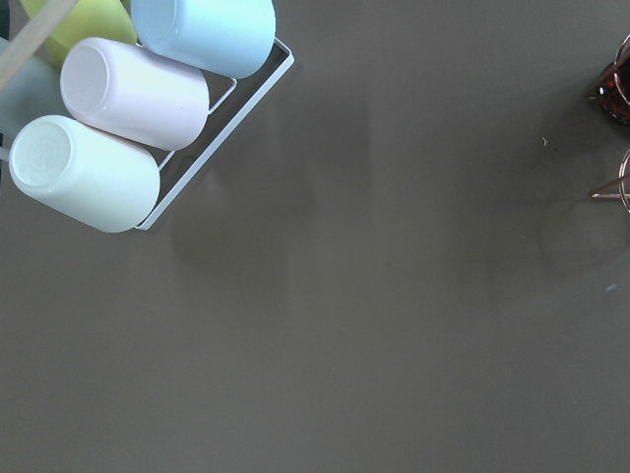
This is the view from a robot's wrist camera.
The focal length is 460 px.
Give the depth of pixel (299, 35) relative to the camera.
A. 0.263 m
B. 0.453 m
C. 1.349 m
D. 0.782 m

B

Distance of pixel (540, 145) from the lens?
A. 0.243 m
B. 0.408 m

B

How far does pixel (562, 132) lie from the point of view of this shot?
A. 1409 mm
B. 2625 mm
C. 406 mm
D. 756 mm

C

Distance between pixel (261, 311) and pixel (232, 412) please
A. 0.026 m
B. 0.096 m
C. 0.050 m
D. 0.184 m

B

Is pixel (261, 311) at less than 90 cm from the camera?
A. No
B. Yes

B

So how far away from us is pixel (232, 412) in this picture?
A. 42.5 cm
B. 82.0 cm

A

